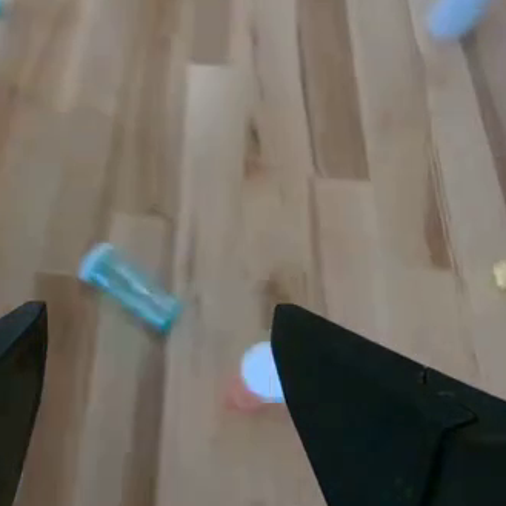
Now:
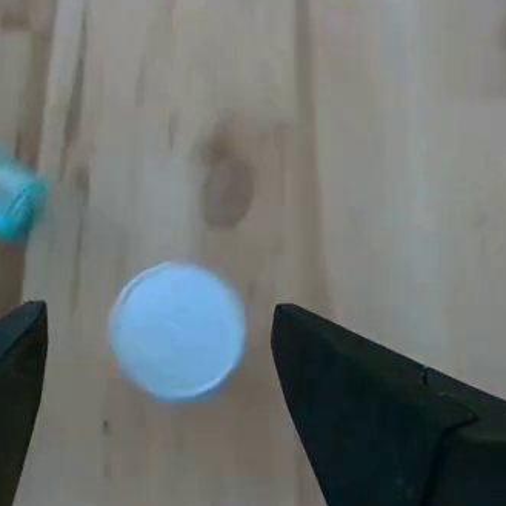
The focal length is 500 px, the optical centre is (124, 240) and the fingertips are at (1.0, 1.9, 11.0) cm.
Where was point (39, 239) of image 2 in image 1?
[174, 334]
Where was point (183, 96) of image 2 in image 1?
[250, 257]
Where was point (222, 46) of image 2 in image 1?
[270, 230]
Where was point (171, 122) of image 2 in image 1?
[244, 271]
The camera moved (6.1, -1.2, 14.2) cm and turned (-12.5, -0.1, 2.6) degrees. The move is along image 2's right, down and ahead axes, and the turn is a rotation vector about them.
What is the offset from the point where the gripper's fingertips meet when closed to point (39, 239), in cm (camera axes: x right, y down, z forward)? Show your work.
Match in image 1: (174, 334)
Lens distortion: small
Without the rotation = (174, 334) rotated by (12.5, 0.1, -2.6) degrees = (176, 222)
Disparity in x = 176 - 39 = 137 px
Pixels from centre = 176 - 124 = 52 px
Depth = (focal length * move right - pixels from centre * move ahead) / disparity = (500 * 6.1 - 52 * 14.2) / 137 = (3050 - 738.4) / 137 = 2311.6 / 137 = 16.9 cm
Right of the camera = (x - centre x) * depth / focal length = (39 - 124) * 16.9 / 500 = -2.9 cm
Down from the camera = (y - centre y) * depth / focal length = (239 - 240) * 16.9 / 500 = 0.0 cm
Offset = (right, down, depth) - fingertips = (-2.9, 0.0, 16.9) - (1.0, 1.9, 11.0) = (-3.9, -1.9, 5.9) cm
Is that point where the fingertips would close? no
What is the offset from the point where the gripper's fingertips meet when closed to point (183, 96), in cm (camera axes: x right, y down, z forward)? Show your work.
Match in image 1: (250, 257)
Lens distortion: small
Without the rotation = (250, 257) rotated by (12.5, 0.1, -2.6) degrees = (251, 141)
Disparity in x = 251 - 183 = 68 px
Pixels from centre = 251 - 124 = 127 px
Depth = (focal length * move right - pixels from centre * move ahead) / disparity = (500 * 6.1 - 127 * 14.2) / 68 = (3050 - 1803.4) / 68 = 1246.6 / 68 = 18.3 cm
Right of the camera = (x - centre x) * depth / focal length = (183 - 124) * 18.3 / 500 = 2.2 cm
Down from the camera = (y - centre y) * depth / focal length = (96 - 240) * 18.3 / 500 = -5.3 cm
Offset = (right, down, depth) - fingertips = (2.2, -5.3, 18.3) - (1.0, 1.9, 11.0) = (1.2, -7.2, 7.3) cm
Is that point where the fingertips would close? no
